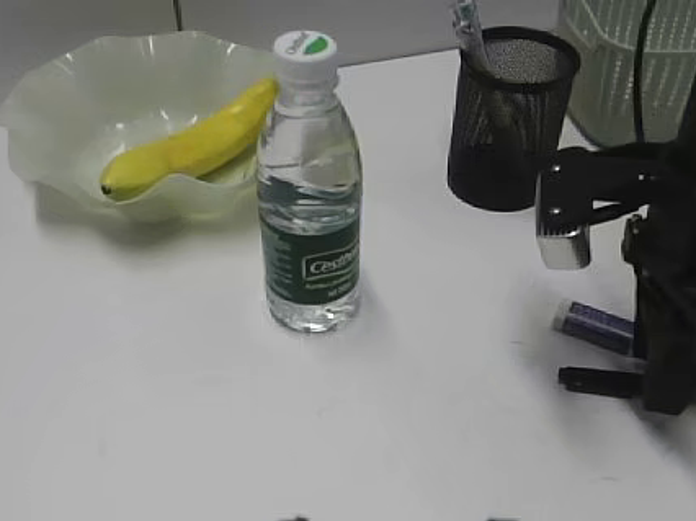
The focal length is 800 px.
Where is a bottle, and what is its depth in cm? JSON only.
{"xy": [309, 175], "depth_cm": 41.7}
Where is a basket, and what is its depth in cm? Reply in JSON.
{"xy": [665, 66], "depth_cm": 57.6}
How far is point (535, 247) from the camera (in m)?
0.562
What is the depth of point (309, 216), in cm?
43.3
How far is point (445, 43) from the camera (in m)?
0.754
